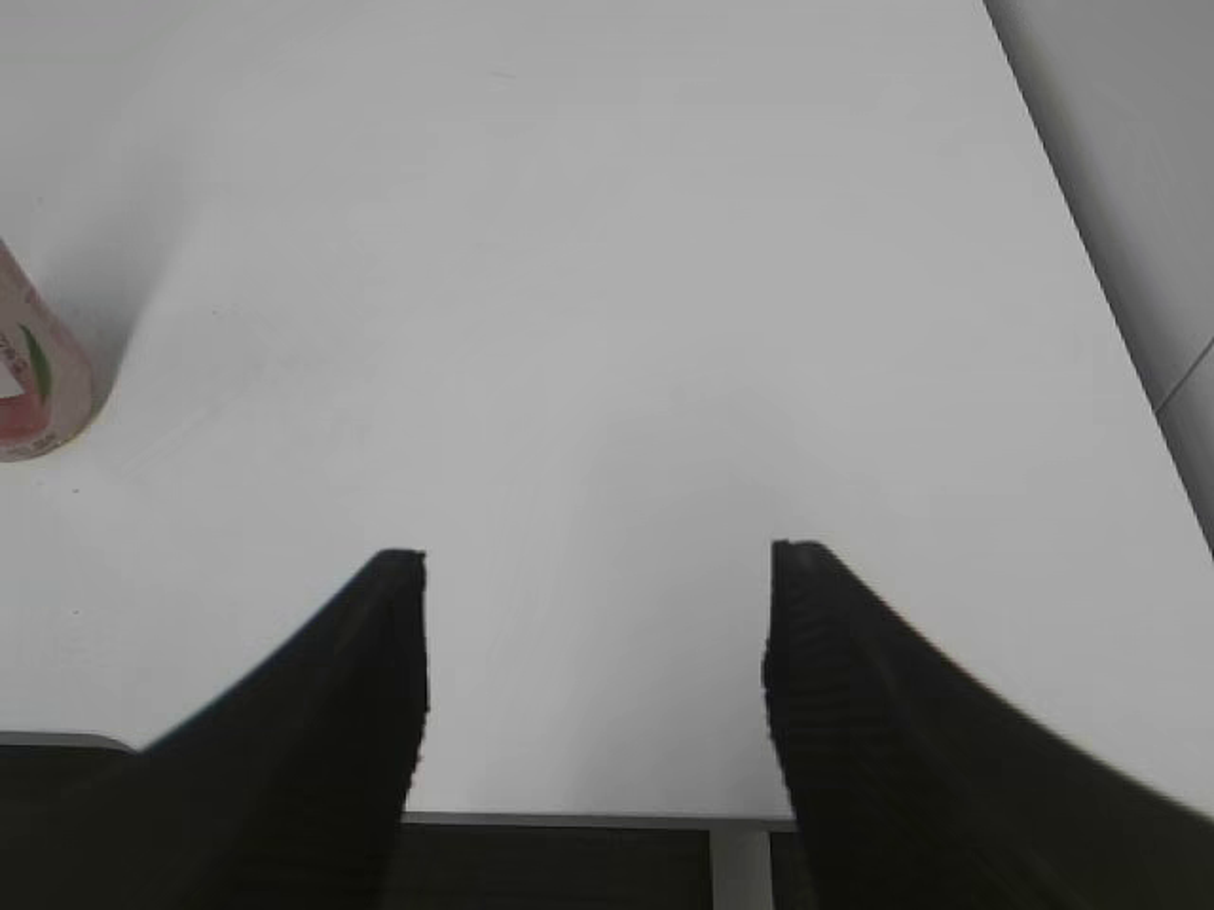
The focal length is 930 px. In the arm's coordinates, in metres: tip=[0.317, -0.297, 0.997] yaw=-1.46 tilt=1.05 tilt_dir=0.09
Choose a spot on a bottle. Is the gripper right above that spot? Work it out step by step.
Bottle: pixel (44, 364)
Going straight down, the gripper lands at: (560, 904)
Gap right in the picture ≈ -0.215 m
Gap up in the picture ≈ 0.195 m
Picture right, in the arm's axes = (cos(yaw), sin(yaw)) = (cos(-1.46), sin(-1.46)) = (0.111, -0.994)
Picture up, in the arm's axes = (-sin(yaw), cos(yaw)) = (0.994, 0.111)
Move = gap right × picture right + gap up × picture up = -0.215 × (0.111, -0.994) + 0.195 × (0.994, 0.111) = (0.170, 0.235) m
Goal = tip + move = (0.317, -0.297) + (0.170, 0.235) = (0.487, -0.062) m
Length of the move = √(0.170² + 0.235²) = 0.290 m
Lined up (within 0.02 m)? 0.290 ≥ 0.02, so no
